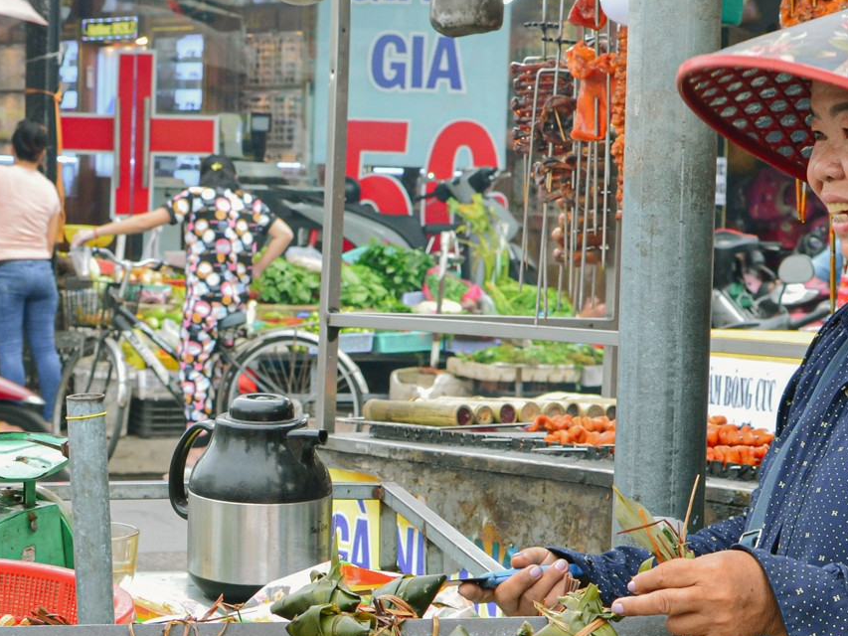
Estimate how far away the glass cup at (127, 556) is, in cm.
288.7
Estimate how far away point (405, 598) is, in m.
1.886
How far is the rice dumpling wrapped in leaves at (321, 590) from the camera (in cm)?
180.2
